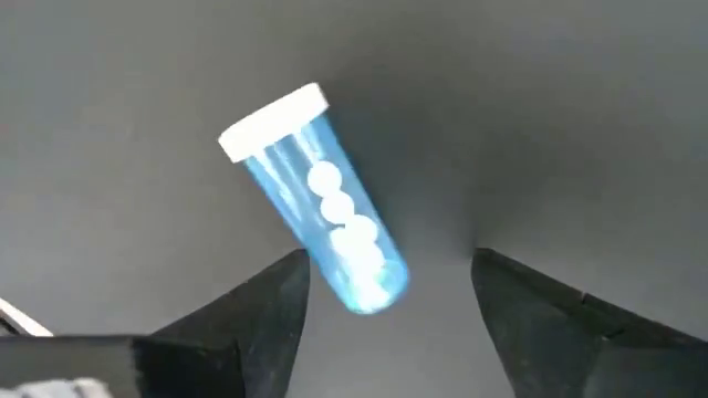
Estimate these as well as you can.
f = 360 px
the blue white-capped medicine bottle at (322, 205) camera range = 9 cm.
closer: the spot at (351, 244) or the spot at (461, 297) = The spot at (351, 244).
the spot at (516, 175) depth (from camera) = 10 cm.
